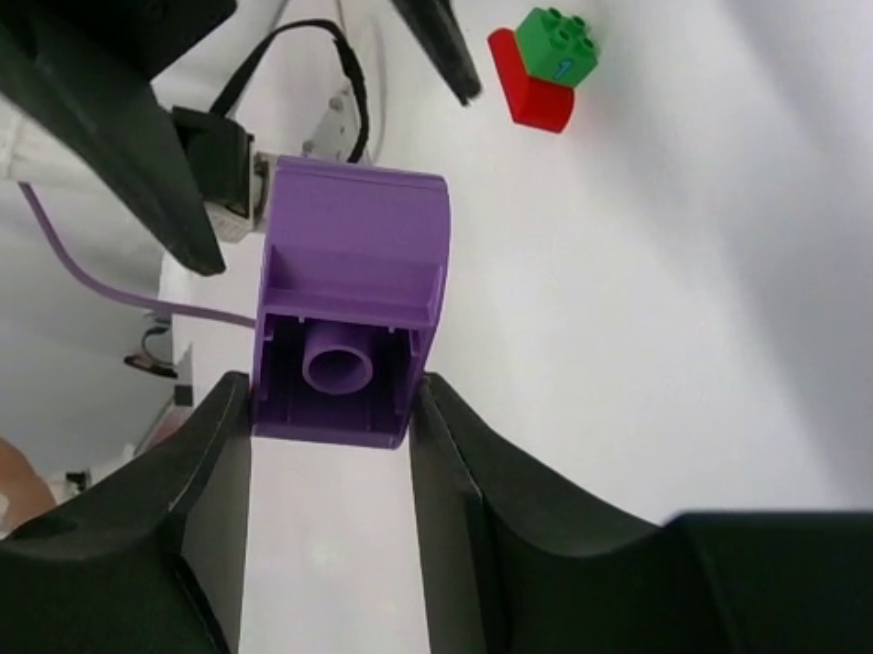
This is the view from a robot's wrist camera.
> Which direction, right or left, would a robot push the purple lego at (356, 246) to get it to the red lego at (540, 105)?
right
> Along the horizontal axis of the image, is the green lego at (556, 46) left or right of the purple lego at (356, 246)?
right
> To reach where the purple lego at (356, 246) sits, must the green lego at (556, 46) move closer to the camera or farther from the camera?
closer
